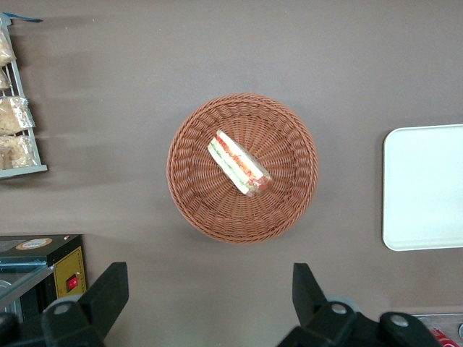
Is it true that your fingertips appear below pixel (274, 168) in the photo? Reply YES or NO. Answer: YES
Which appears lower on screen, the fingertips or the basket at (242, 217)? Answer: the fingertips
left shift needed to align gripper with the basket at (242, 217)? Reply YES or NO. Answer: NO
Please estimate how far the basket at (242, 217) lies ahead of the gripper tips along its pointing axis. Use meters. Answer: 0.421 m
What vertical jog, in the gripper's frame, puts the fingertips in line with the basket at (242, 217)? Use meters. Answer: down by 0.105 m
